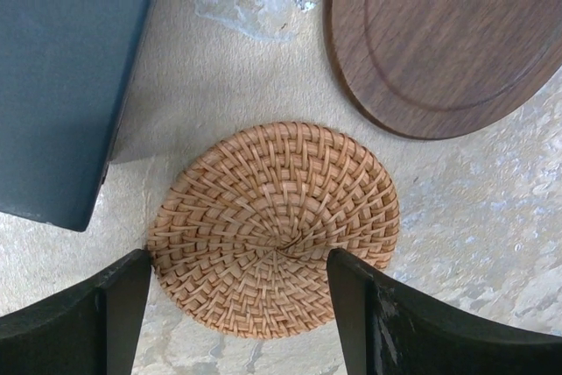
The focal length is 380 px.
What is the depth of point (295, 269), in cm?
15.7
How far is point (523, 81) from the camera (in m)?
0.130
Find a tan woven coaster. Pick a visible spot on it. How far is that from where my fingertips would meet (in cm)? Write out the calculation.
Where the fingertips would meet: at (238, 255), depth ~ 15.0 cm
Tan woven coaster: at (285, 196), depth ~ 14.0 cm
Forward = object depth - fingertip depth = 14.0 - 15.0 = -1.0 cm
Right of the fingertips ~ 1.7 cm
Down from the fingertips ~ -2.2 cm
Total distance = sqrt(forward**2 + right**2 + down**2) = sqrt((-1.0)**2 + 1.7**2 + (-2.2)**2) = 3.0 cm
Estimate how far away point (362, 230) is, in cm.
15.1
